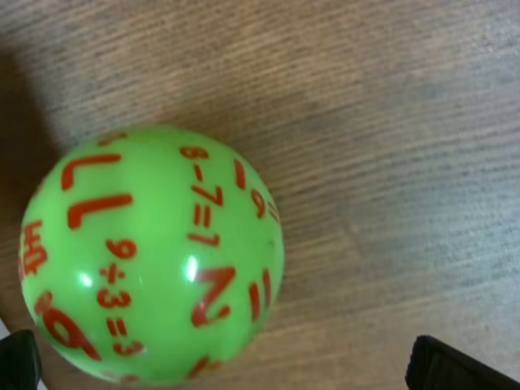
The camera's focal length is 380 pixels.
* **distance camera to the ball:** 0.072m.
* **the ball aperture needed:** 0.059m.
